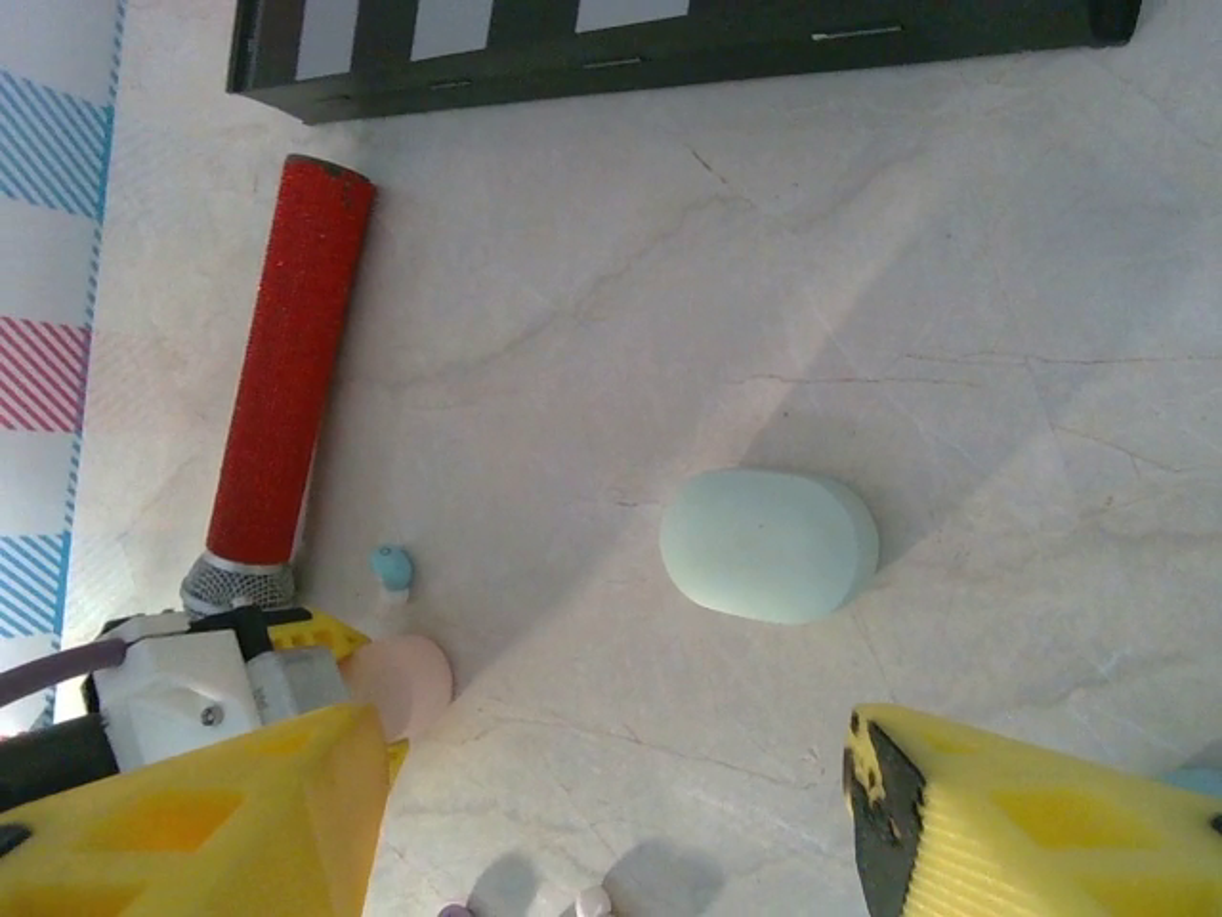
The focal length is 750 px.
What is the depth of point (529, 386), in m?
0.288
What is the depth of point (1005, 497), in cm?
18.8
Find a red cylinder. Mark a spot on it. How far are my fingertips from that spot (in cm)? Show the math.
Where the fingertips would meet: pixel (614, 744), depth ≈ 9.3 cm
Red cylinder: pixel (325, 201), depth ≈ 32.6 cm
Forward = object depth − fingertip depth = 32.6 − 9.3 = 23.3 cm
Right of the fingertips ≈ -12.2 cm
Down from the fingertips ≈ -14.8 cm
Total distance = √(forward² + right² + down²) = √(23.3² + (-12.2)² + (-14.8)²) = 30.2 cm
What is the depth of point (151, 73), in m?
0.507
